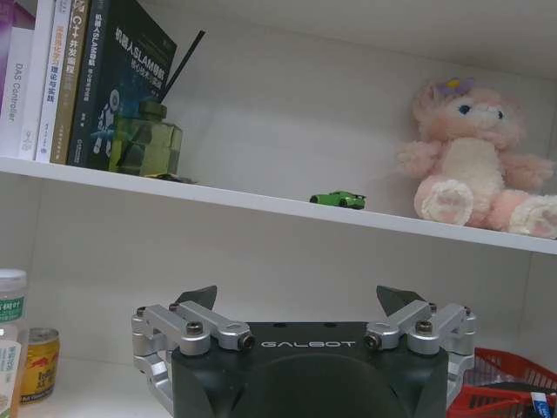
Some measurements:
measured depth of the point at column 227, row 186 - 64 cm
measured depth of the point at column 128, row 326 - 64 cm
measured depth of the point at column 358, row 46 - 65 cm
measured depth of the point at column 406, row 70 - 66 cm
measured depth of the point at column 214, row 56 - 63 cm
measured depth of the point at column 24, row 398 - 48 cm
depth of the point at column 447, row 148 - 57 cm
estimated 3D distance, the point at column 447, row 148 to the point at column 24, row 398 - 75 cm
